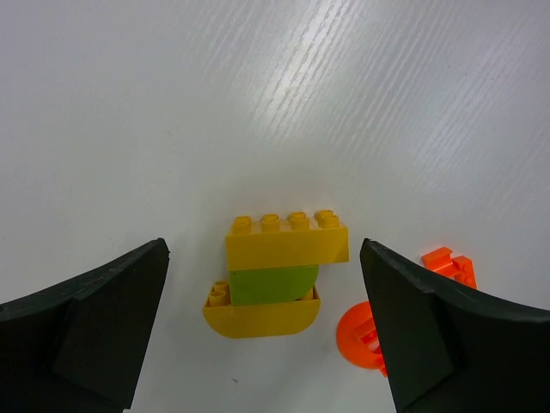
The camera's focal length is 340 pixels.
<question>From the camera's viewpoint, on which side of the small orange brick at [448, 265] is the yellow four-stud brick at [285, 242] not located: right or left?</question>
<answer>right</answer>
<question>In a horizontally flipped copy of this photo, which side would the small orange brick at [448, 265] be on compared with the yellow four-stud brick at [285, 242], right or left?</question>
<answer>left</answer>
